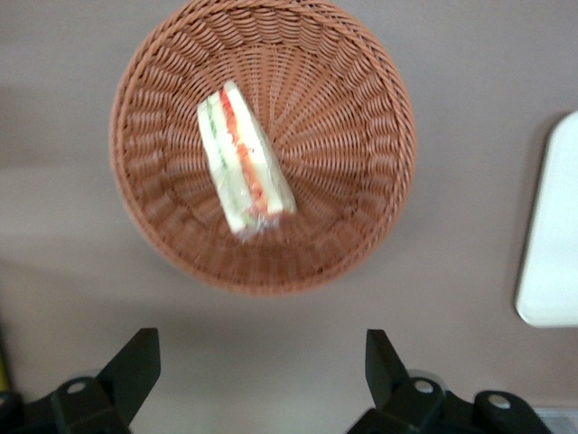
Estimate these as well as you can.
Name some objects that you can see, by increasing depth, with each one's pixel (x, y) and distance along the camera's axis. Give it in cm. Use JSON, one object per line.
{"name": "wrapped sandwich", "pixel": [253, 192], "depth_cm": 28.1}
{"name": "brown wicker basket", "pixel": [334, 108], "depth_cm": 35.9}
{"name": "white plastic tray", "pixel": [547, 296], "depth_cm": 44.5}

